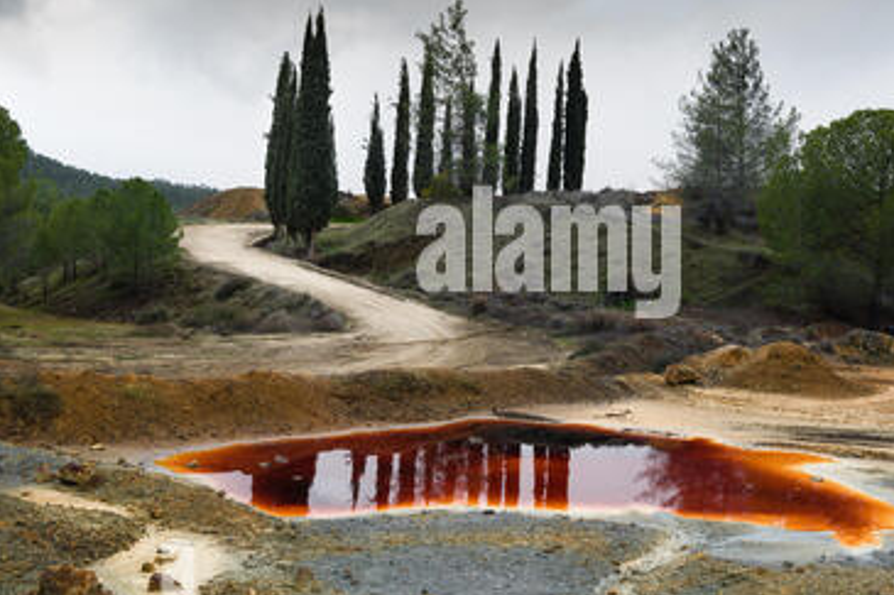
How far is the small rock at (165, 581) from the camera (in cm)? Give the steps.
Endpoints: (147, 584), (182, 584)
Actual span ≈ 30.8 cm
Apparent span = 182 - 147 = 35 px
Focal length ≈ 810 px
Distance from the camera = focal length × actual span / apparent span = 810 × 30.8 / 35 = 712.8 cm
